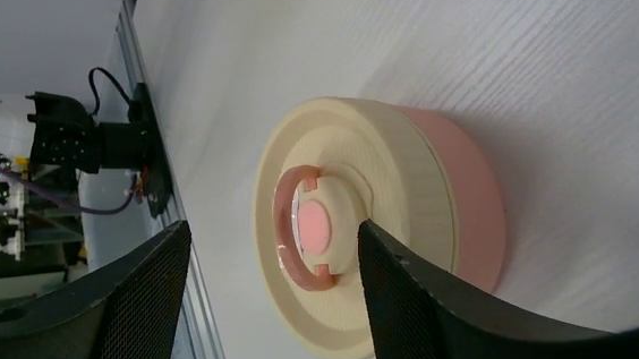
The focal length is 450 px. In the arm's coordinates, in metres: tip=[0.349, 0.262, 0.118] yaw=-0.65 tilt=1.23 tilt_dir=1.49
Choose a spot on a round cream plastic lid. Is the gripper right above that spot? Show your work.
Round cream plastic lid: at (357, 163)
Where the gripper would land: (457, 217)
Offset right in the picture ≈ -0.005 m
Offset up in the picture ≈ 0.023 m
Picture right, in the arm's axes = (cos(yaw), sin(yaw)) = (cos(-0.65), sin(-0.65)) = (0.796, -0.605)
Picture up, in the arm's axes = (-sin(yaw), cos(yaw)) = (0.605, 0.796)
Move = offset right * picture right + offset up * picture up = -0.005 * (0.796, -0.605) + 0.023 * (0.605, 0.796) = (0.010, 0.021) m
Goal = tip + move = (0.349, 0.262) + (0.010, 0.021) = (0.359, 0.283) m
Distance to move = sqrt(0.010^2 + 0.021^2) = 0.023 m
Lined up (within 0.02 m)? 0.023 >= 0.02, so no
